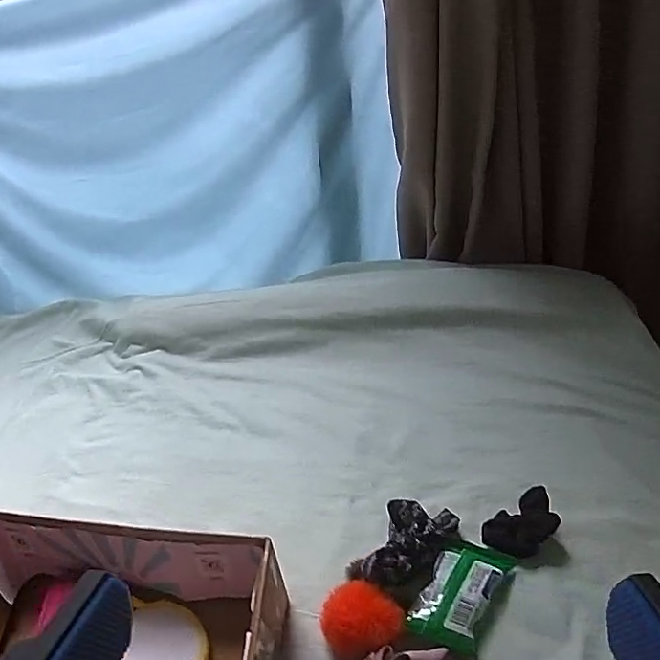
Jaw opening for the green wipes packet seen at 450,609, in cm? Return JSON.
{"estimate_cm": 5.7}
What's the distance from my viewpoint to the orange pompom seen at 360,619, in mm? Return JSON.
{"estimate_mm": 471}
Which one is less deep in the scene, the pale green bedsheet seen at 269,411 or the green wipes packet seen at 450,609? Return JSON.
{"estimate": "green wipes packet"}
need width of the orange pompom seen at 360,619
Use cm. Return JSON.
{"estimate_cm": 6.5}
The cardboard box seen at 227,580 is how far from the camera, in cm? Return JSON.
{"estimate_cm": 51.4}
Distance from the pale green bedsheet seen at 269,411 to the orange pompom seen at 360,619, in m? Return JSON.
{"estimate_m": 0.336}
